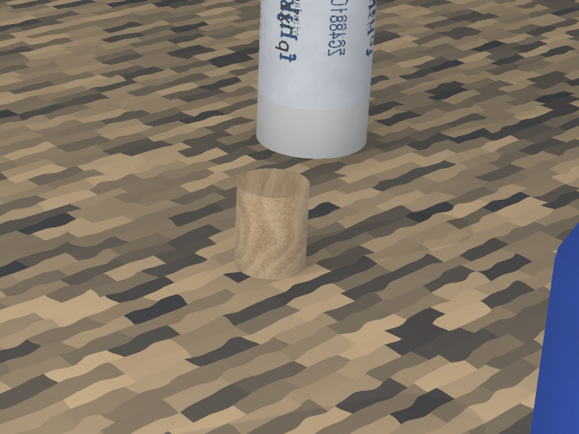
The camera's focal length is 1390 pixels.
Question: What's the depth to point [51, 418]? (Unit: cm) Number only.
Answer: 73.2

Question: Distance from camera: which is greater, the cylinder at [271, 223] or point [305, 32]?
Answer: point [305, 32]

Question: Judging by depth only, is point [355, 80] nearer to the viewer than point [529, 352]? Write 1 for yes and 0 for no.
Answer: 0

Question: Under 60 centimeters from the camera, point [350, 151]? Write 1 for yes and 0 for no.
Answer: 0

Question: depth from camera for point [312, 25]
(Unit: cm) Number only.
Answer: 102.0

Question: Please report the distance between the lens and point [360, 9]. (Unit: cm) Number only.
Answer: 102.7

